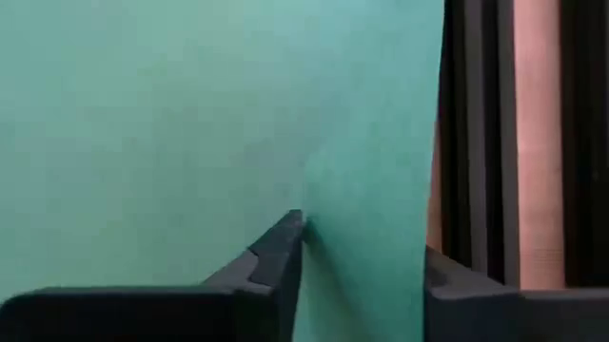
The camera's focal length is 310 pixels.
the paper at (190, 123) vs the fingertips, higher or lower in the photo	higher
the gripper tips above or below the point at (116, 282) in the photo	above
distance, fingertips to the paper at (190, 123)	69mm
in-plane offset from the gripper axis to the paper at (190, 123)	left by 56mm; up by 30mm
